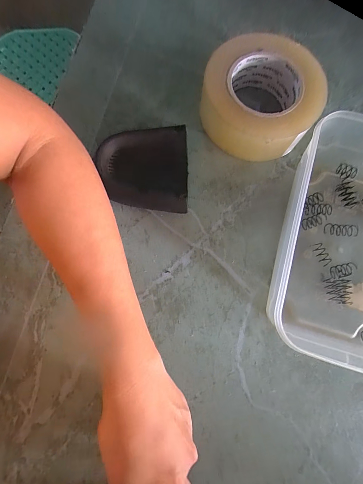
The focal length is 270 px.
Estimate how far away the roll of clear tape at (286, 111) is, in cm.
32.2
